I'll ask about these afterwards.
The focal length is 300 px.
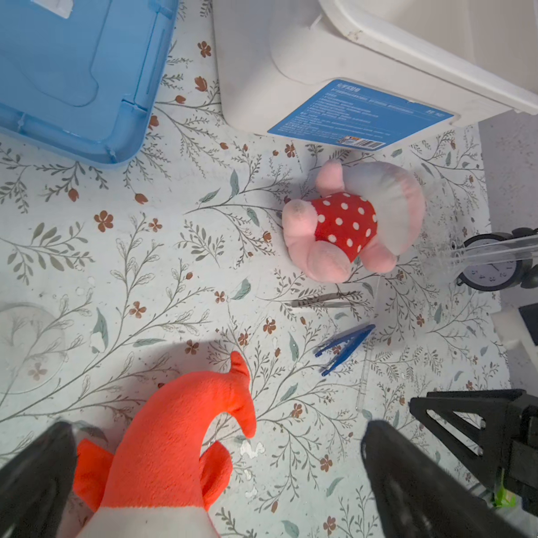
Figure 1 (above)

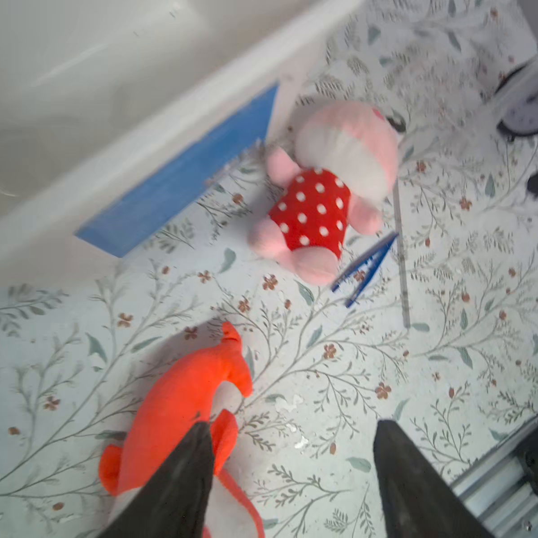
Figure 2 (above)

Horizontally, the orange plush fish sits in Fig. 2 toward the left.
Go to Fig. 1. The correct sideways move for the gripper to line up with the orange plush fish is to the left.
